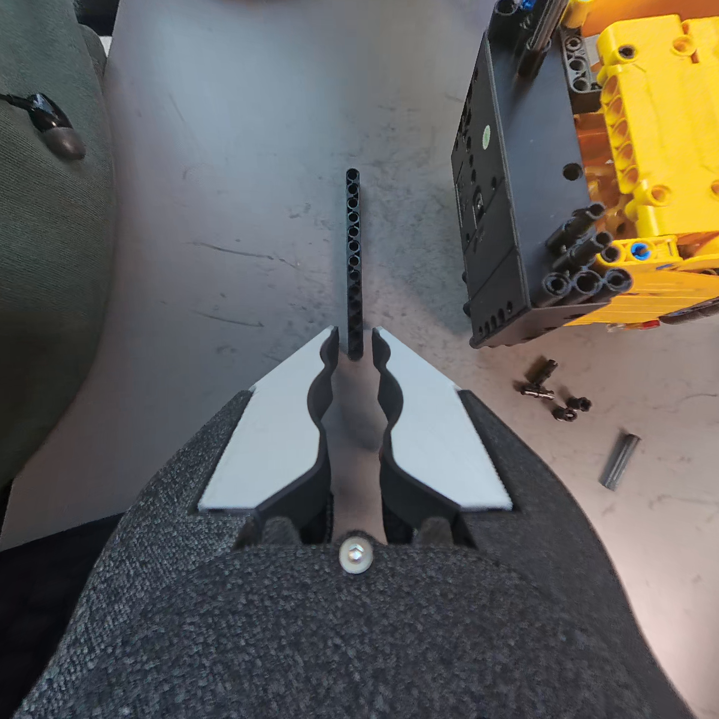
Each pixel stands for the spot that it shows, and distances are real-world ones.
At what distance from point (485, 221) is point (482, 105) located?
0.040m

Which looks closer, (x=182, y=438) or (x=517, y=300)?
(x=517, y=300)

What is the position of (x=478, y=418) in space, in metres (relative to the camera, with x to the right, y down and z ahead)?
(0.033, 0.017, 0.085)

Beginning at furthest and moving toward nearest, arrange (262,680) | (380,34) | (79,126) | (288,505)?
(380,34)
(79,126)
(288,505)
(262,680)

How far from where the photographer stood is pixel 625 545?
15.4 centimetres

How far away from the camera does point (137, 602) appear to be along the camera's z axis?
49mm

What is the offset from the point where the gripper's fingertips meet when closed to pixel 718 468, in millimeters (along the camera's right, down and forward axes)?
(192, 73, 9)

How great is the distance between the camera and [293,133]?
0.171 meters

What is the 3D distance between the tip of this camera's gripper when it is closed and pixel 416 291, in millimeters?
40

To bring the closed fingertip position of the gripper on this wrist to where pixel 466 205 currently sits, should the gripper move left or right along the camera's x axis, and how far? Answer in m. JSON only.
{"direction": "right", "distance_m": 0.050}

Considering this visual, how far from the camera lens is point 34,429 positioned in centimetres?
13.8

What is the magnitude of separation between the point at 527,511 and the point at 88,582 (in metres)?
0.166

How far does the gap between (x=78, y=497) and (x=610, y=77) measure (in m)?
0.266

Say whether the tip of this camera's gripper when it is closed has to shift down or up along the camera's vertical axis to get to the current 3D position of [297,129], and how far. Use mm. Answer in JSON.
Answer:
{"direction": "up", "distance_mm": 117}

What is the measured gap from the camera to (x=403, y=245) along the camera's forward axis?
167mm

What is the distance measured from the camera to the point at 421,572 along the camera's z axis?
0.162ft

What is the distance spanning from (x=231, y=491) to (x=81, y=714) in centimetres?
3.3

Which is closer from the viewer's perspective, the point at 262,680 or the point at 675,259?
the point at 262,680

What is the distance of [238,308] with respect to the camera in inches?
6.23

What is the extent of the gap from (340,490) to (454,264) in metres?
0.134

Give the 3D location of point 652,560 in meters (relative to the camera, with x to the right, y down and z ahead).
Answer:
(0.149, 0.102, 0.154)

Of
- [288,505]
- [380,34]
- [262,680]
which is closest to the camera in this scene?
[262,680]

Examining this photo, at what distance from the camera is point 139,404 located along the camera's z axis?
150mm

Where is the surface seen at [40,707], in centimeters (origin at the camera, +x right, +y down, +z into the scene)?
(-4.2, 4.6, 4.0)

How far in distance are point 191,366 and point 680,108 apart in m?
0.207

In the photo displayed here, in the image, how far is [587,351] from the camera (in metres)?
0.166

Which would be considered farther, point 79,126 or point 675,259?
point 79,126
